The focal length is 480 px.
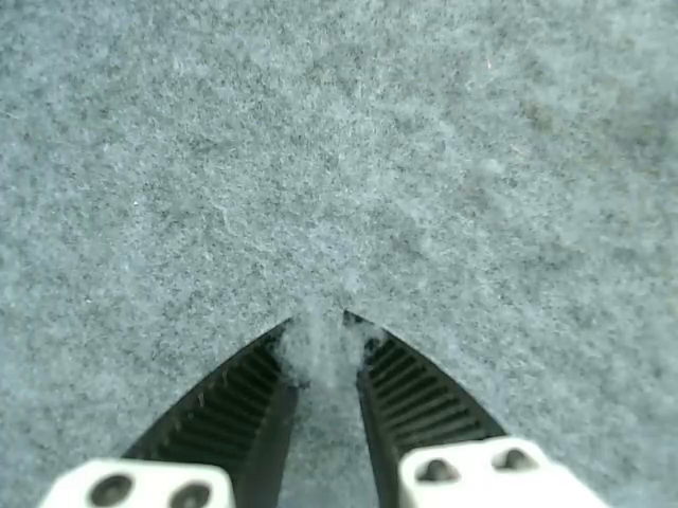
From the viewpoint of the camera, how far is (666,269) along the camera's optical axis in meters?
0.127

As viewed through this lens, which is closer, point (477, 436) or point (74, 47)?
point (477, 436)

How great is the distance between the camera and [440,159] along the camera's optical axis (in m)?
0.135

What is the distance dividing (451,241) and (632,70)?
0.222ft

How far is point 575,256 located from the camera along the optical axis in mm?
130

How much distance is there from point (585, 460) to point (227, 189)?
0.124 m

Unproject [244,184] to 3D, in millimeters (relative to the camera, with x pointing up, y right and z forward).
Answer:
(21, -28, 142)

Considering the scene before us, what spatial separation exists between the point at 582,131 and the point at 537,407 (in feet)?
0.249

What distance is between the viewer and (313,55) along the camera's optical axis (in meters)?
0.141

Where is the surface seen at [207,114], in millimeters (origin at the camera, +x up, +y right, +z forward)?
(42, -40, 145)

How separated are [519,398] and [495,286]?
3.1 centimetres

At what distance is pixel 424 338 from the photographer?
133 millimetres

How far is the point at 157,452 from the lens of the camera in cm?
8.1

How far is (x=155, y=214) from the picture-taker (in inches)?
5.73

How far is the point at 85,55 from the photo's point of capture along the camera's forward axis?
151 millimetres

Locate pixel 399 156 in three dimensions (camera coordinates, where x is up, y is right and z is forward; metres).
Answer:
(0.028, 0.017, 0.137)

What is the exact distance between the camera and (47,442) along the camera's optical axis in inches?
5.73

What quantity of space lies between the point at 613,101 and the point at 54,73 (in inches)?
6.59

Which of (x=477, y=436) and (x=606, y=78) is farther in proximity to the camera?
(x=606, y=78)

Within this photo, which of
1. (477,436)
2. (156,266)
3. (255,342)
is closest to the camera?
(477,436)

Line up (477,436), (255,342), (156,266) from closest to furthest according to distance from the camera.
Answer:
1. (477,436)
2. (255,342)
3. (156,266)

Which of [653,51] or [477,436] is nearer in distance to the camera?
[477,436]

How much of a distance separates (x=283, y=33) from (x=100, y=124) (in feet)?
0.208
